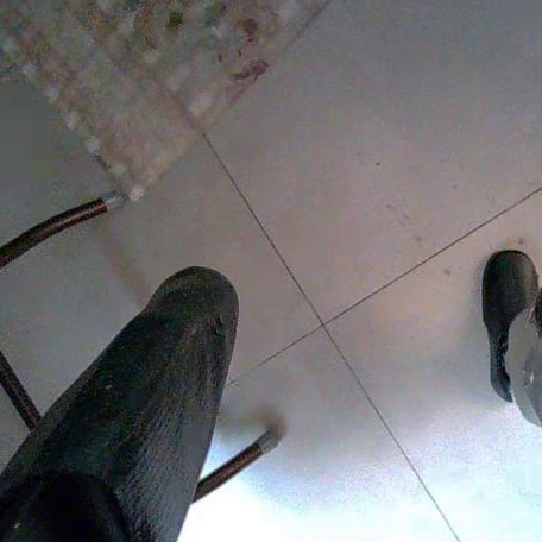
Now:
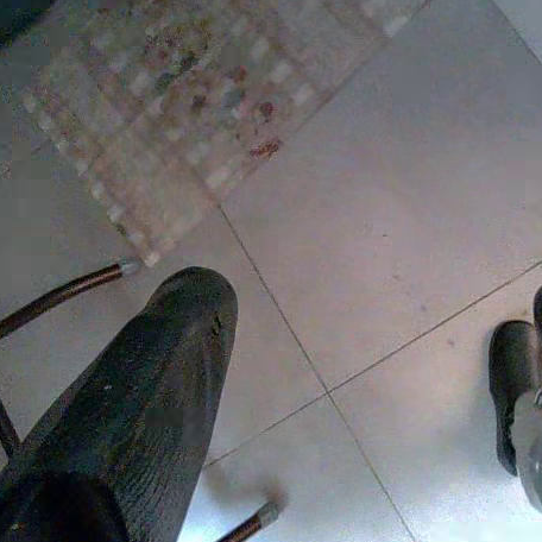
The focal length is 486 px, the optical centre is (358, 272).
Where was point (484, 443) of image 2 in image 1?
[478, 370]
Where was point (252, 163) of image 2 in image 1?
[237, 87]
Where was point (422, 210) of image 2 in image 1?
[417, 137]
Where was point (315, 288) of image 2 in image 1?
[308, 219]
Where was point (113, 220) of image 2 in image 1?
[91, 152]
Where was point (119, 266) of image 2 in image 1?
[102, 201]
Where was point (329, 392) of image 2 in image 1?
[325, 324]
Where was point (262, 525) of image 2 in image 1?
[262, 452]
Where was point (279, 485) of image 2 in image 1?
[278, 414]
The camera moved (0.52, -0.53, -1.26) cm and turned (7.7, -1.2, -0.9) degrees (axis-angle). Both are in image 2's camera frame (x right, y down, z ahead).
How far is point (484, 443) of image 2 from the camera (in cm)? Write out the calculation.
Same point in image 1: (478, 370)
Lens distortion: small
Without the rotation = (478, 370) rotated by (-7.7, 1.2, 0.9) degrees = (491, 443)
Disparity in x = 491 - 484 = 7 px, too small to triangulate
Depth by eye ≈ 61.5 cm
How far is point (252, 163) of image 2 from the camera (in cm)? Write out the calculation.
Same point in image 1: (237, 87)
Lens distortion: small
Without the rotation = (237, 87) rotated by (-7.7, 1.2, 0.9) degrees = (255, 158)
Disparity in y = 158 - 163 = -5 px, too small to triangulate
Depth by eye ≈ 68.7 cm
